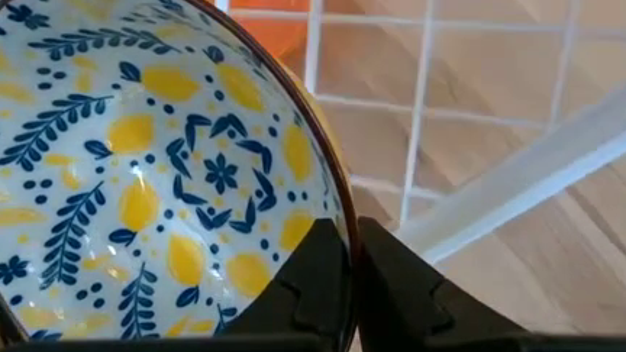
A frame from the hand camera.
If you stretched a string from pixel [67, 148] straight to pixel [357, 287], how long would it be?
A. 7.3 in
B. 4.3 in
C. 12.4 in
B
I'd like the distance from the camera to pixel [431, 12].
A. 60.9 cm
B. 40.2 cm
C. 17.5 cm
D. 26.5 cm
D
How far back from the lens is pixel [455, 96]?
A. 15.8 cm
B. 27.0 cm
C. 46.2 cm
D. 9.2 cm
B
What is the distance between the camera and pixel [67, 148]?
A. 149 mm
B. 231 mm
A
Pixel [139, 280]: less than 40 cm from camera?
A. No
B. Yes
B
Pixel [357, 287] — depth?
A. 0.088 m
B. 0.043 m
A
